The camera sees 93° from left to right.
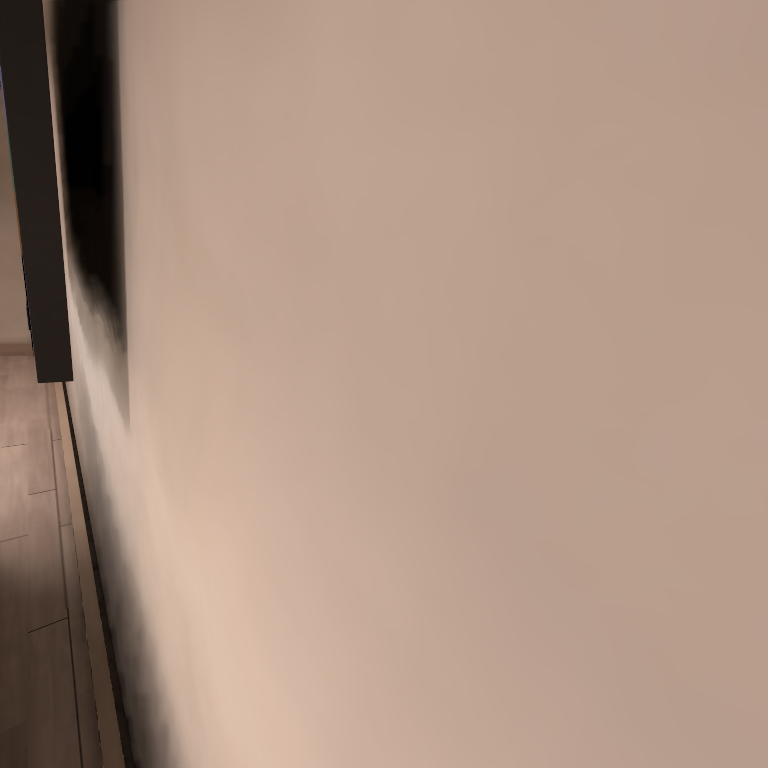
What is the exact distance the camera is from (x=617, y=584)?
10.0cm

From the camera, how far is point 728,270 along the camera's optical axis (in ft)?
0.260

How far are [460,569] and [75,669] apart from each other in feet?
6.925

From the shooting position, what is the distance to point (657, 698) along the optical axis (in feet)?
0.312

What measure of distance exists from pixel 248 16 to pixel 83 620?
2.273 meters

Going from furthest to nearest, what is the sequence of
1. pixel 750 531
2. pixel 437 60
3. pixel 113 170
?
pixel 113 170 → pixel 437 60 → pixel 750 531

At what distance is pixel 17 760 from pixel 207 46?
6.739 ft

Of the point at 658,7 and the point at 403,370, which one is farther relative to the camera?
the point at 403,370

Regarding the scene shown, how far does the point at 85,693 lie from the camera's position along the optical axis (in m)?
1.393

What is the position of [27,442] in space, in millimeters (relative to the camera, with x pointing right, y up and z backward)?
(-2566, -421, -2628)

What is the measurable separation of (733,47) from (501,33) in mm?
64

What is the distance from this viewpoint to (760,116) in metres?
0.074

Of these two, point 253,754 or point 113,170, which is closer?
point 253,754

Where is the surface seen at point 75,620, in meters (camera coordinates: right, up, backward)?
(-1.368, -1.049, -1.620)

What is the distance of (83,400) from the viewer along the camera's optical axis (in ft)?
5.667

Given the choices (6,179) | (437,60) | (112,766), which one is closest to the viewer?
(437,60)

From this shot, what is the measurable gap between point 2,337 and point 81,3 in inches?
176.20

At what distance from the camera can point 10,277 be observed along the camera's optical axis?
3640mm

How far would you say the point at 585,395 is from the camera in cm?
10.2

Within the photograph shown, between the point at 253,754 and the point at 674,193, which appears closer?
the point at 674,193

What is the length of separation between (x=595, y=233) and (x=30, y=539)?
9.188ft

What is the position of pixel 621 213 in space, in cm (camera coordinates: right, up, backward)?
(6.0, 4.3, -9.3)

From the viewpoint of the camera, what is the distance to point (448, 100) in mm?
128
